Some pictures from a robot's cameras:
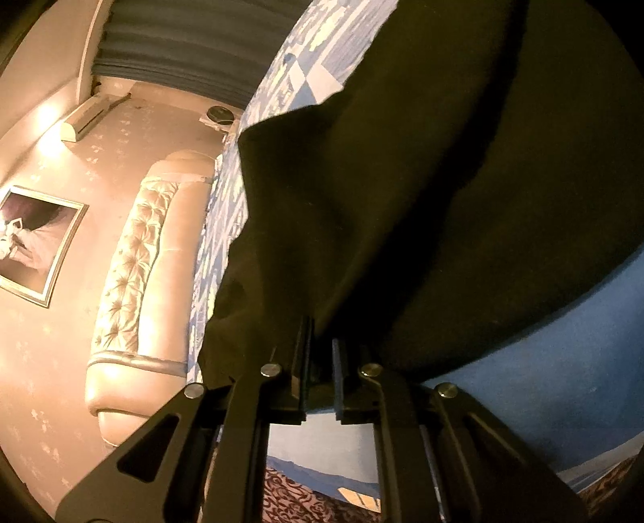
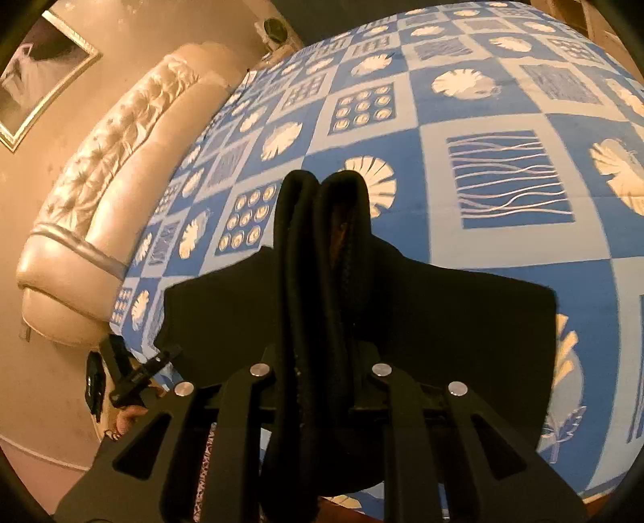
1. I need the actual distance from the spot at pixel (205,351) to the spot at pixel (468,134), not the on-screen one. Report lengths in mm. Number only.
543
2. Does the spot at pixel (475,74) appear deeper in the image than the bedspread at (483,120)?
Yes
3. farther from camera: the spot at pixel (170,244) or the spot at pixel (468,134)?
spot at pixel (170,244)
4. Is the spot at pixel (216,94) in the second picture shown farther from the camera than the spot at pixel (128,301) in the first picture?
Yes
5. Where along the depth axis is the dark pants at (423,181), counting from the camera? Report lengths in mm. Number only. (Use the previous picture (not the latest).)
96
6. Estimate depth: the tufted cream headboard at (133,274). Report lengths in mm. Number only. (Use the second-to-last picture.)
1086
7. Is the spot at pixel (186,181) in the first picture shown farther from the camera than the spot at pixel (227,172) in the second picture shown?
Yes
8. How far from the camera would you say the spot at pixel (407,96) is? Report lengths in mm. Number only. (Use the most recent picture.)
400
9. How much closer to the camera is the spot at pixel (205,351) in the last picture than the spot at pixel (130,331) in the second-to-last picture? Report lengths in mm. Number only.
547
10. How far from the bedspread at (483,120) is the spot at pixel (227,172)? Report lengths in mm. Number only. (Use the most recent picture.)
656
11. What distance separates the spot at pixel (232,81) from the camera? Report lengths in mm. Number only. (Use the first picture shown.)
2188
